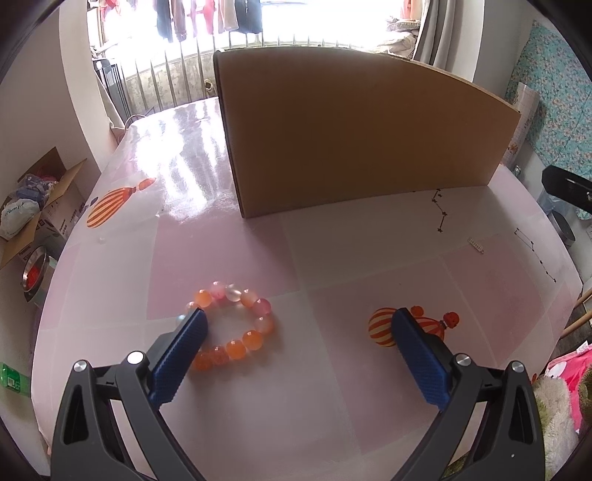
- Compute the depth of point [390, 138] in camera coordinates. Report lengths in metres.
- 0.133 meters
- Compute the depth of point [479, 336] in camera coordinates. Report lengths in metres.
- 0.103 meters
- Compute the depth of point [416, 353] in camera coordinates. Report lengths in metres.
- 0.079 meters
- Compute the depth of point [132, 127] in camera coordinates. Report lengths in metres.
- 0.333 meters
- Compute the depth of point [436, 231] in camera coordinates. Report lengths in metres.
- 0.158 meters
- Compute the depth of point [159, 355] in camera coordinates. Report lengths in metres.
- 0.066 meters
- Estimate how far from the lens point [461, 152] is. Report lengths in metres.
- 0.155 meters
